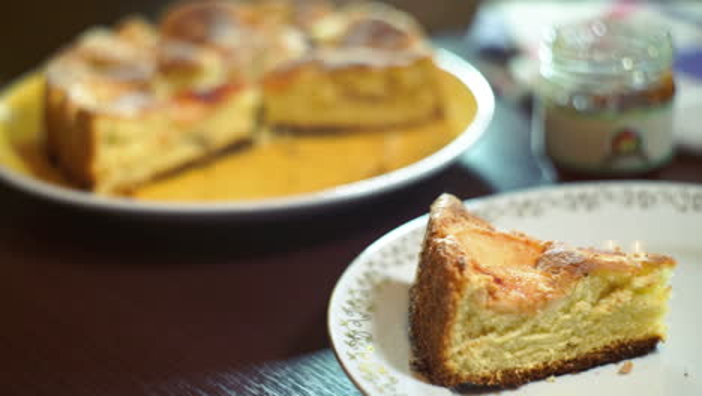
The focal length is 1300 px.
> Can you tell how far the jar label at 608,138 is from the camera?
65.3 centimeters
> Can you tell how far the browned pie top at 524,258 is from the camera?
52.2 centimeters
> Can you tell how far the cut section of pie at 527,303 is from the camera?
50.1 centimeters
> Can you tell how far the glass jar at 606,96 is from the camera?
65.3 centimeters
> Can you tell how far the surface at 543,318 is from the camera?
50.9 centimeters
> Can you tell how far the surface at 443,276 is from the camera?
50.1 centimeters
